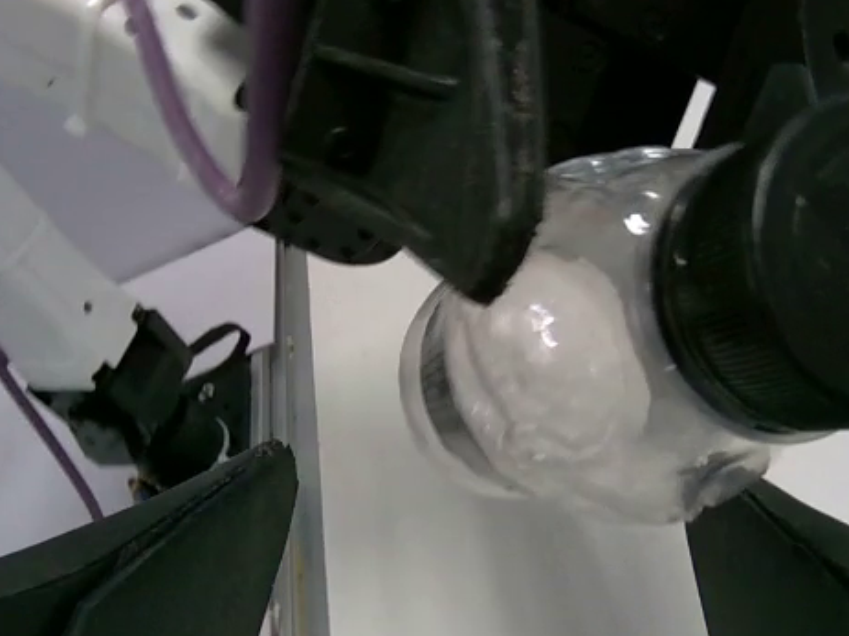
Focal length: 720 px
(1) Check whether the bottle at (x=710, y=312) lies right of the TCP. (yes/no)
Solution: Yes.
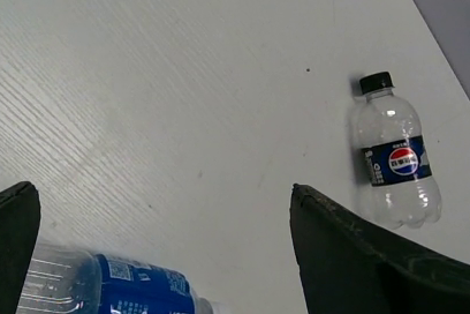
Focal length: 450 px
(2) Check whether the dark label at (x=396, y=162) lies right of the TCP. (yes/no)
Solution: Yes.
